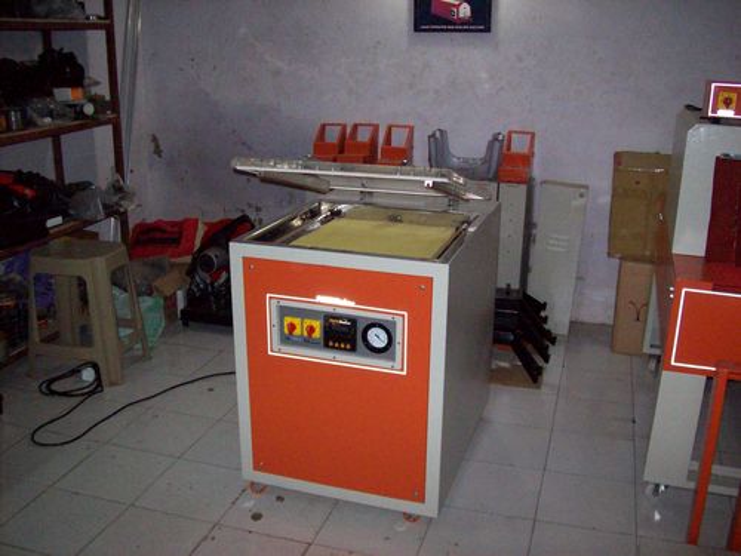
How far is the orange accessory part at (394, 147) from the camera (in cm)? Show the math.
Endpoints: (395, 123), (395, 166)
Actual size ≈ 19.5 cm
Size in pixels = 166 − 123 = 43 px
Focal length ≈ 770 px
Depth = focal length × actual size ÷ size in pixels = 770 × 19.5 ÷ 43 = 349.2 cm
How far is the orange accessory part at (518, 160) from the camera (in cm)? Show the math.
Endpoints: (519, 130), (514, 183)
Actual size ≈ 23.7 cm
Size in pixels = √((519 − 514)² + (183 − 130)²) = 53 px
Depth = focal length × actual size ÷ size in pixels = 770 × 23.7 ÷ 53 = 344.3 cm
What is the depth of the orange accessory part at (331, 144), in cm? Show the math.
Endpoints: (329, 122), (329, 161)
Actual size ≈ 18.3 cm
Size in pixels = 161 − 122 = 39 px
Depth = focal length × actual size ÷ size in pixels = 770 × 18.3 ÷ 39 = 361.3 cm
